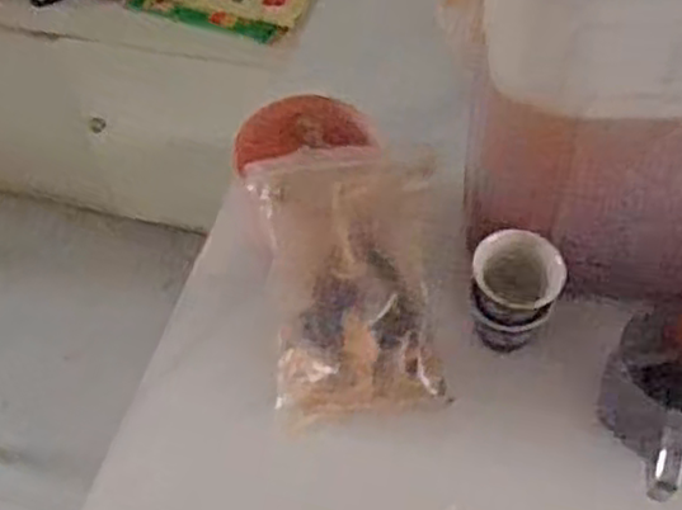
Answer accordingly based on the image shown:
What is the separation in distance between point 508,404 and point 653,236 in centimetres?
13.5

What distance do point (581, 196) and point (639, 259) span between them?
0.062 metres

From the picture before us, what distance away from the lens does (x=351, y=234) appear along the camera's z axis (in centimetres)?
55.9

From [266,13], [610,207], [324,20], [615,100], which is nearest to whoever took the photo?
[615,100]

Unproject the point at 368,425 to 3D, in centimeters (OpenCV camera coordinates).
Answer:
(1.8, 10.9, 56.0)

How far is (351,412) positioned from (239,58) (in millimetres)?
725

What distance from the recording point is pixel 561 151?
489 mm

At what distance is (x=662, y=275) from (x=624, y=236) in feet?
0.127

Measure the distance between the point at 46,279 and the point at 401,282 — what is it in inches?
46.02

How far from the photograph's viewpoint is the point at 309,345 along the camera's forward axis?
0.550 metres

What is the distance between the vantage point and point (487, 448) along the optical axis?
542 millimetres

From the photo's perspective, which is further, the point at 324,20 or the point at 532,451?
the point at 324,20

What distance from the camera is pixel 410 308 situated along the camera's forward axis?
0.543 meters

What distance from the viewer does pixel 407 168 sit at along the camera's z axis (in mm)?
557

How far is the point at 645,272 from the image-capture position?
542 mm

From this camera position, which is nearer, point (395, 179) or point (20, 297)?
point (395, 179)

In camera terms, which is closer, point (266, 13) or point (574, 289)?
point (574, 289)

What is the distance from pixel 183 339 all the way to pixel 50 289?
1.042m

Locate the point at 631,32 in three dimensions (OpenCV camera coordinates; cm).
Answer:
(14.4, -11.0, 42.9)

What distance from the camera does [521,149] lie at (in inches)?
19.93

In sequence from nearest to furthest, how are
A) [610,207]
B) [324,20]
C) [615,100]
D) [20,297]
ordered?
[615,100] → [610,207] → [324,20] → [20,297]

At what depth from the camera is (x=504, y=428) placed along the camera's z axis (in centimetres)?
54.4

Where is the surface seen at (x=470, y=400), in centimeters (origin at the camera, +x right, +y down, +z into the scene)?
(8.2, 9.2, 55.6)
